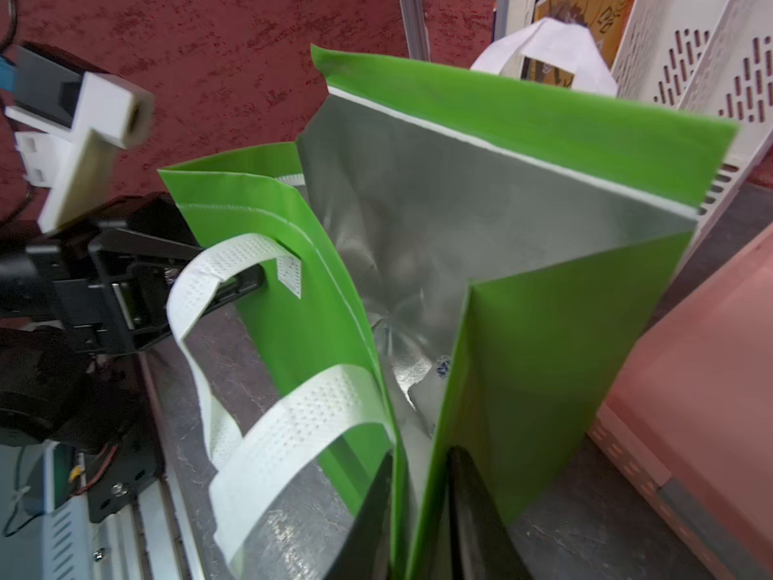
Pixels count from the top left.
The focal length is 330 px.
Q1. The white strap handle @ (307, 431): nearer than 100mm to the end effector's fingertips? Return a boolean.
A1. true

